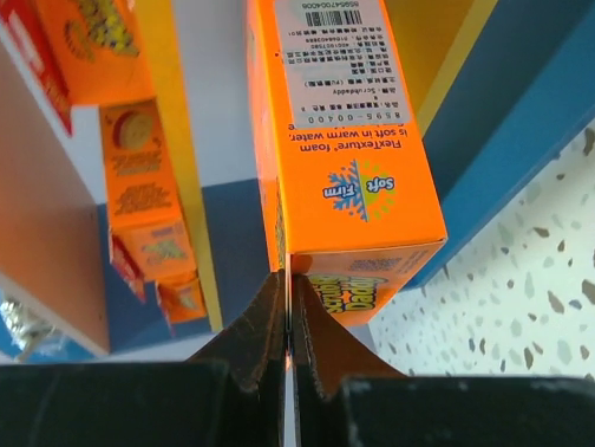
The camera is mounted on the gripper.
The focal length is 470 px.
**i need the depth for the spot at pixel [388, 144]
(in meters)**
I'd estimate 0.127 m.

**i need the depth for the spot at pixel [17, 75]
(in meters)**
I'd estimate 0.376 m.

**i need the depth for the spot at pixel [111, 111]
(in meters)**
I'd estimate 0.292 m.

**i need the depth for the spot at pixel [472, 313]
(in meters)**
I'd estimate 0.503 m.

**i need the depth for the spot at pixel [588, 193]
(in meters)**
I'd estimate 0.325 m.

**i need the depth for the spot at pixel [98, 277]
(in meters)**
I'd estimate 0.530 m.

